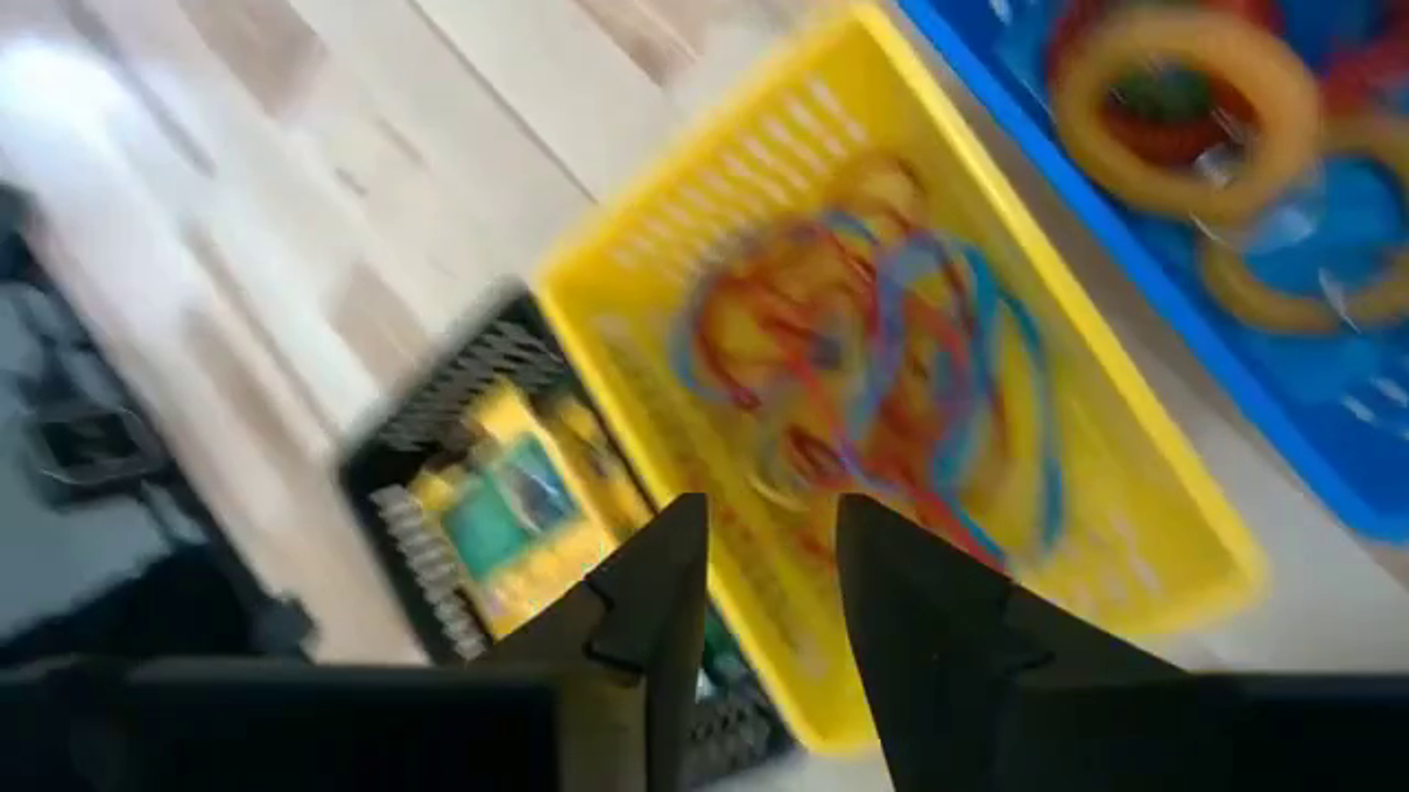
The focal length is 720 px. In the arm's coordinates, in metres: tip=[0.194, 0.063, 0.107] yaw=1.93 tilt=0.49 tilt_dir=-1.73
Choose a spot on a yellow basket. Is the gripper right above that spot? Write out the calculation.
Yellow basket: at (1152, 568)
Spot straight below the gripper: (903, 420)
Offset right in the picture: about 0.063 m
Offset up in the picture: about -0.029 m
Picture right, in the arm's axes = (cos(yaw), sin(yaw)) = (cos(1.93), sin(1.93)) = (-0.352, 0.936)
Picture up, in the arm's axes = (-sin(yaw), cos(yaw)) = (-0.936, -0.352)
Move = offset right * picture right + offset up * picture up = 0.063 * (-0.352, 0.936) + (-0.029) * (-0.936, -0.352) = (0.005, 0.069) m
Target = tip + move = (0.194, 0.063) + (0.005, 0.069) = (0.199, 0.132) m
Distance to move = sqrt(0.005^2 + 0.069^2) = 0.069 m
Lined up (within 0.02 m)? 0.069 >= 0.02, so no
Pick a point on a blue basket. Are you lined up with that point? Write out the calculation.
Blue basket: at (1317, 388)
Spot straight below the gripper: (903, 420)
Offset right in the picture: about 0.097 m
Offset up in the picture: about 0.014 m
Picture right, in the arm's axes = (cos(yaw), sin(yaw)) = (cos(1.93), sin(1.93)) = (-0.352, 0.936)
Picture up, in the arm's axes = (-sin(yaw), cos(yaw)) = (-0.936, -0.352)
Move = offset right * picture right + offset up * picture up = 0.097 * (-0.352, 0.936) + 0.014 * (-0.936, -0.352) = (-0.047, 0.086) m
Target = tip + move = (0.194, 0.063) + (-0.047, 0.086) = (0.147, 0.149) m
Distance to move = sqrt((-0.047)^2 + 0.086^2) = 0.098 m
Lined up (within 0.02 m)? 0.098 >= 0.02, so no
